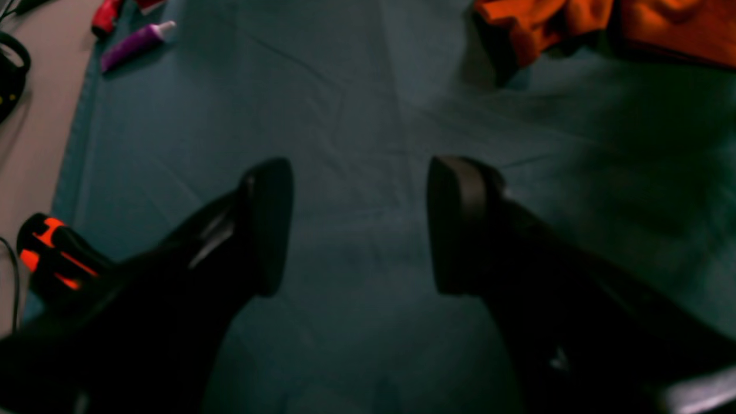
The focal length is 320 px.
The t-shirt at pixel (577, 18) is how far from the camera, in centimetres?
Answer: About 21.4cm.
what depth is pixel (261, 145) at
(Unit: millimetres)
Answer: About 254mm.
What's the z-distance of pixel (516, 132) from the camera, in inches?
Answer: About 8.4in.
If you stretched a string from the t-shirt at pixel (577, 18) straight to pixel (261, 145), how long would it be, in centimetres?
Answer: About 24.3cm.
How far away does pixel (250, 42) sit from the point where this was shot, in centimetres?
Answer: About 29.7cm.
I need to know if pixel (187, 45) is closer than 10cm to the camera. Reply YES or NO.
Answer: NO.
